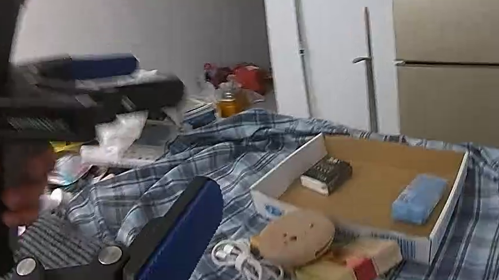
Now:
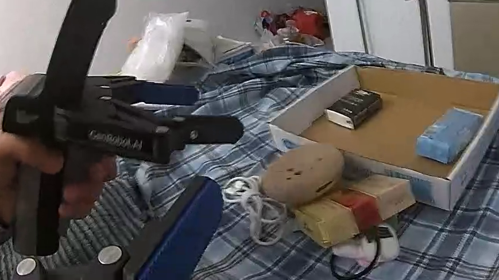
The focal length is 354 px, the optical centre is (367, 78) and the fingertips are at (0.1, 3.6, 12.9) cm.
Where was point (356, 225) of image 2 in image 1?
out of view
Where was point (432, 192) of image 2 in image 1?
[415, 250]
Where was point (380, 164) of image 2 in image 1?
[365, 227]
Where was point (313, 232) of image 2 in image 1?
out of view
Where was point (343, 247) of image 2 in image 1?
out of view
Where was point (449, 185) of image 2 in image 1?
[430, 242]
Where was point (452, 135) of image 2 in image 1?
[425, 199]
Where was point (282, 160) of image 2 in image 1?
[275, 225]
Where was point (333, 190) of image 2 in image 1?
[328, 251]
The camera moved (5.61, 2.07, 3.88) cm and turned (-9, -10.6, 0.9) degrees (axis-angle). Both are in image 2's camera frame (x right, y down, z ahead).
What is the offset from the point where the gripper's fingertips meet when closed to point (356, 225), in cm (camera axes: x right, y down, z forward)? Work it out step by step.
In image 1: out of view, so can't triangulate
Depth by eye ≈ 26.2 cm
Right of the camera ≈ -0.9 cm
Down from the camera ≈ 11.7 cm
From the fingertips = (right, down, depth) - fingertips = (-0.9, 11.7, 26.2) - (0.1, 3.6, 12.9) = (-1.0, 8.1, 13.3) cm
Between the fingers? no
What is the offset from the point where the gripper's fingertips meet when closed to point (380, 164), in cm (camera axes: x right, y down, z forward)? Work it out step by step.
In image 1: (365, 227)
Lens distortion: small
Without the rotation = (365, 227) rotated by (9, 10.6, -0.9) degrees = (432, 166)
Disparity in x = 432 - 380 = 52 px
Pixels from centre = 432 - 367 = 65 px
Depth = (focal length × move right - pixels from centre × move ahead) / disparity = (354 × 5.61 - 65 × 3.88) / 52 = (1985.94 - 252.2) / 52 = 1733.74 / 52 = 33.3 cm
Right of the camera ≈ 1.2 cm
Down from the camera ≈ 8.3 cm
From the fingertips = (right, down, depth) - fingertips = (1.2, 8.3, 33.3) - (0.1, 3.6, 12.9) = (1.1, 4.7, 20.4) cm
Between the fingers? no
